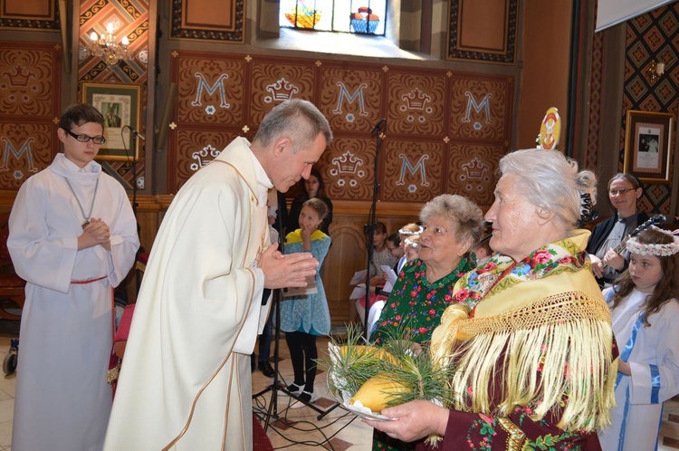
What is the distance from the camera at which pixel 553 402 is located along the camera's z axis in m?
1.52

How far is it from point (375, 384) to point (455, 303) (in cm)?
53

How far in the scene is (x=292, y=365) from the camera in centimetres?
547

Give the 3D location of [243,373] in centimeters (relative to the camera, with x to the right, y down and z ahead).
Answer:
(-38, 60, 239)

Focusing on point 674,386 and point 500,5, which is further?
point 500,5

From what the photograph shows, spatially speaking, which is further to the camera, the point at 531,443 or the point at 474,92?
the point at 474,92

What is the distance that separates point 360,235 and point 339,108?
1691mm

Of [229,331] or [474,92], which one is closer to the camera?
[229,331]

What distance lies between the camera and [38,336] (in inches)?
125

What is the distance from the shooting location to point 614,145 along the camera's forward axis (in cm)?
678

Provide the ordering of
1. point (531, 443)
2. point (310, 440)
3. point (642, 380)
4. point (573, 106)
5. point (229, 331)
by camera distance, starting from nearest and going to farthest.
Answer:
point (531, 443), point (229, 331), point (642, 380), point (310, 440), point (573, 106)

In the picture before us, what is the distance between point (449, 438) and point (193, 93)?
6605mm

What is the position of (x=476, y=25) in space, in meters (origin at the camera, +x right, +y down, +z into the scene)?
(1.85, -2.69, 8.00)

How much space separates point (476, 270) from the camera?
2072mm

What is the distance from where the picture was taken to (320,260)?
5195 mm

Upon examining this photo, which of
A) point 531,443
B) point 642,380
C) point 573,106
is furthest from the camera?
point 573,106

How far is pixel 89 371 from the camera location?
10.8 ft

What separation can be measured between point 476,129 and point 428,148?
0.73 meters

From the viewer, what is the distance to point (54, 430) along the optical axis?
3.13 meters

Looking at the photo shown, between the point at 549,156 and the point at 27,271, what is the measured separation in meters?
2.70

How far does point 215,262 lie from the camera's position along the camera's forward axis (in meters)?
1.99

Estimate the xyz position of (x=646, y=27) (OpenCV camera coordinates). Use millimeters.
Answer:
(3524, -2268, 6809)

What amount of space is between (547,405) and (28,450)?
8.99ft
